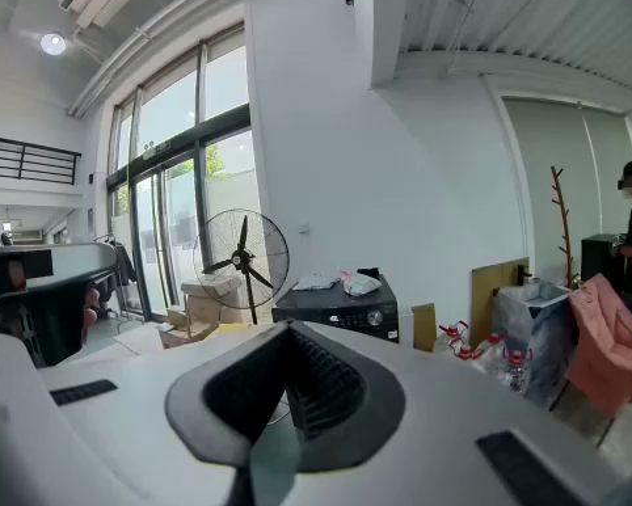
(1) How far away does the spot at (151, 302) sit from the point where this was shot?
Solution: 298 cm
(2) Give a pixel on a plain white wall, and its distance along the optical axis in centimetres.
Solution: (394, 163), 163 cm
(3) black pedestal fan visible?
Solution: Yes
